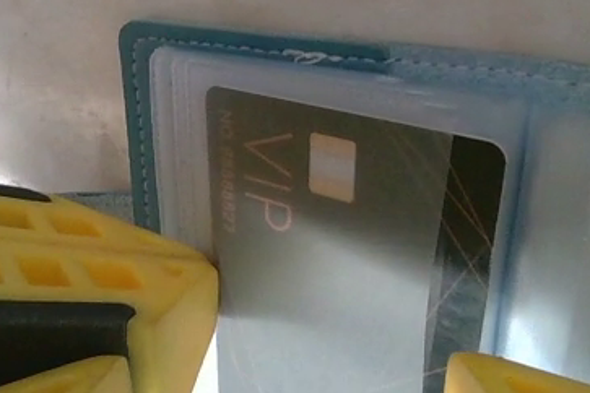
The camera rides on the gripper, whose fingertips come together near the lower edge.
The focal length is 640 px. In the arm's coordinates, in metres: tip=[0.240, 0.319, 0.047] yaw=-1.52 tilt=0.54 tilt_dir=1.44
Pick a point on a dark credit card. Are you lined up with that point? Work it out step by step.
Dark credit card: pixel (355, 221)
Going straight down, the gripper lands at: (362, 294)
Gap right in the picture ≈ -0.002 m
Gap up in the picture ≈ 0.014 m
Picture right, in the arm's axes = (cos(yaw), sin(yaw)) = (cos(-1.52), sin(-1.52)) = (0.051, -0.999)
Picture up, in the arm's axes = (-sin(yaw), cos(yaw)) = (0.999, 0.051)
Move = gap right × picture right + gap up × picture up = -0.002 × (0.051, -0.999) + 0.014 × (0.999, 0.051) = (0.014, 0.003) m
New position = tip + move = (0.240, 0.319) + (0.014, 0.003) = (0.254, 0.322) m
Distance to move = √(0.014² + 0.003²) = 0.014 m
Lined up (within 0.02 m)? 0.014 < 0.02, so yes
